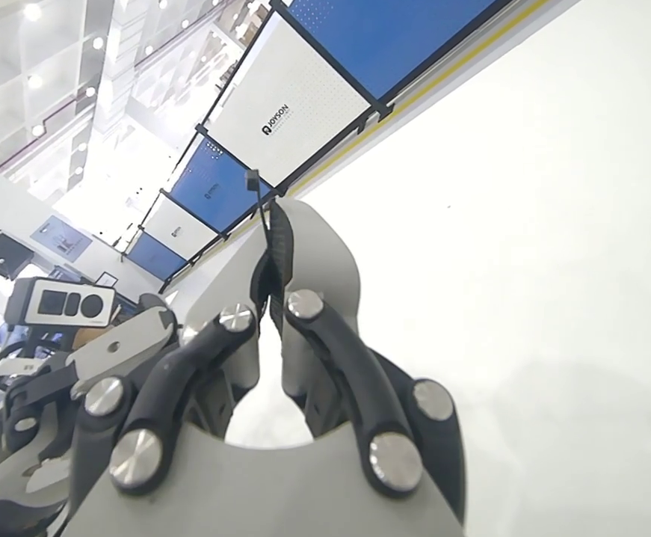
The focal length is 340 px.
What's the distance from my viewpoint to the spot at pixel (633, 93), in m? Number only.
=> 0.223
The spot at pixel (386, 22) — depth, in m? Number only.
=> 1.633
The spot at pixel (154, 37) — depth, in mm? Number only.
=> 4433
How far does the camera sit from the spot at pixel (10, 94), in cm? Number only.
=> 332.9
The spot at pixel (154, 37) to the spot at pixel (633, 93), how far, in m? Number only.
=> 6.137
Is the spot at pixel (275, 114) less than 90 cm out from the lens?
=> no
